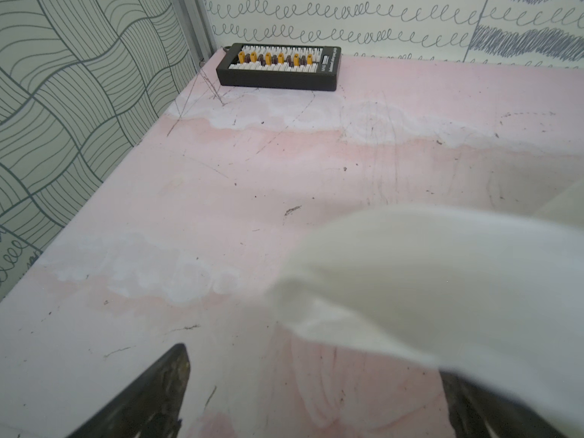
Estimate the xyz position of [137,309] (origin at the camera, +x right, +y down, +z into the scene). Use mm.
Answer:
(-97, 53, 173)

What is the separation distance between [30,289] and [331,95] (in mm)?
301

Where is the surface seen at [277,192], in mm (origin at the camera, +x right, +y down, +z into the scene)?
(-11, -21, 215)

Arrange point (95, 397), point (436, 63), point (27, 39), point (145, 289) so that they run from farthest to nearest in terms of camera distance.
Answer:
1. point (436, 63)
2. point (27, 39)
3. point (145, 289)
4. point (95, 397)

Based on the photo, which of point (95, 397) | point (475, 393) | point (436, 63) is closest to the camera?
point (475, 393)

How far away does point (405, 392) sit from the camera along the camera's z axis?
13.0 centimetres

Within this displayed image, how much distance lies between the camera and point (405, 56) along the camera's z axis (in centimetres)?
35.1

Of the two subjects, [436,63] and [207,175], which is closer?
[207,175]

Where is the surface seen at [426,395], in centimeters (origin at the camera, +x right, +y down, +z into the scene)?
(6.9, 8.5, 12.7)

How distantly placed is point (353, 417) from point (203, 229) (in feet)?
0.489

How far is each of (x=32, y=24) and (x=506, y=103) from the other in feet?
1.464

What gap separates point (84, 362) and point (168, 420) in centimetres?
10.6

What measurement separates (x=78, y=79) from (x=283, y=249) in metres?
0.266

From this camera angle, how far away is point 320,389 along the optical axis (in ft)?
0.444

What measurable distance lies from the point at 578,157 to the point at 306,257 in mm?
252

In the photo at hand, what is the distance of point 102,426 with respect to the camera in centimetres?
6.7

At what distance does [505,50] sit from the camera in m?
0.311

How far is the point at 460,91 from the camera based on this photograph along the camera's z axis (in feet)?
0.889

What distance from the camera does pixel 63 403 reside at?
5.85 inches

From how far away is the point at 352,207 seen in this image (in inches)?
7.78

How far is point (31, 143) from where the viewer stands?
0.240 metres

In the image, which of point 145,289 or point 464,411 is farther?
point 145,289

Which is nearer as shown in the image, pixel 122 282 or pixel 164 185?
pixel 122 282
